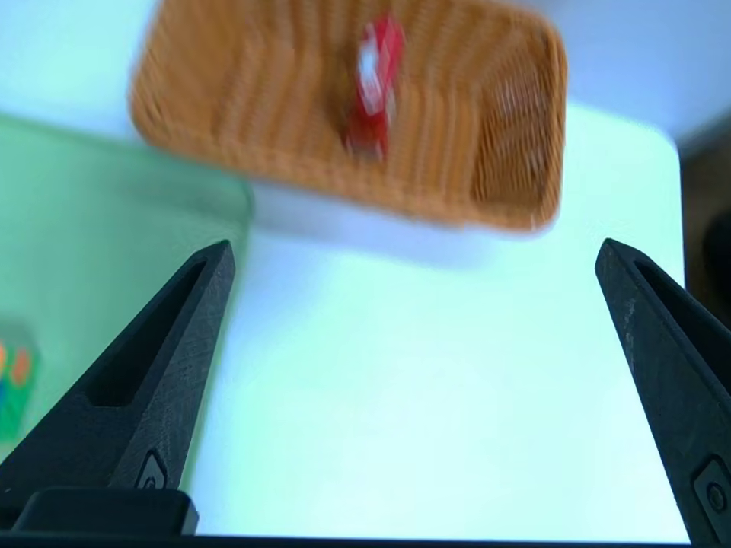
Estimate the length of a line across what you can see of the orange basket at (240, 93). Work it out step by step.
Actual span ≈ 30.3 cm
Edge pixels: (134, 80), (564, 120)
Apparent span = √((564 − 134)² + (120 − 80)²) = 432 px
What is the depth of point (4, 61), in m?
0.38
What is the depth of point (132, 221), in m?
0.37
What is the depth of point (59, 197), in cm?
35.9
